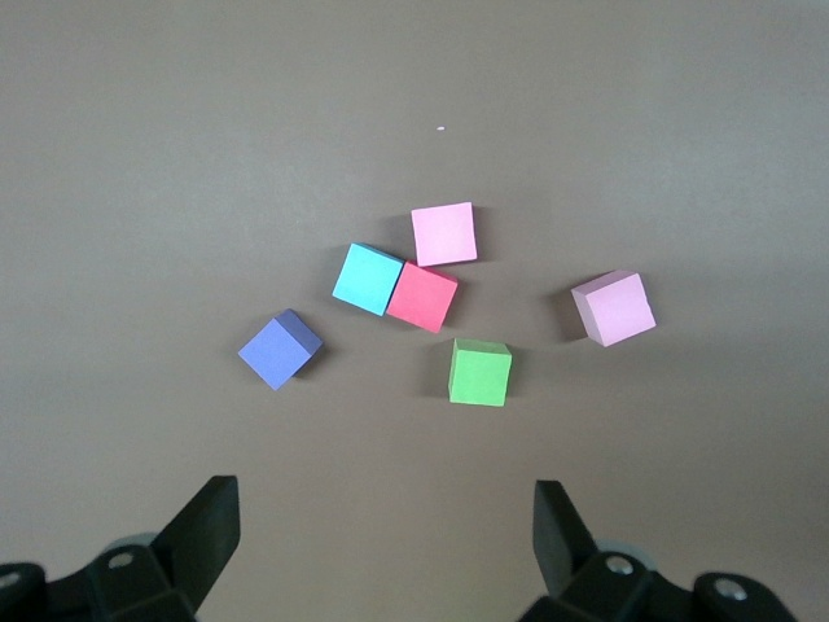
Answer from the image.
The estimated width of the pink-red block at (424, 292) is 2.4 in.
The span of the light blue block at (369, 272) from edge to edge is 2.3 in.
In this image, the depth of the pink-red block at (424, 292) is roughly 21.3 in.
Looking through the camera, the pink block at (612, 303) is about 21.0 in away.
A string stretched from the pink block at (612, 303) to the pink-red block at (424, 292) would measure 7.9 in.
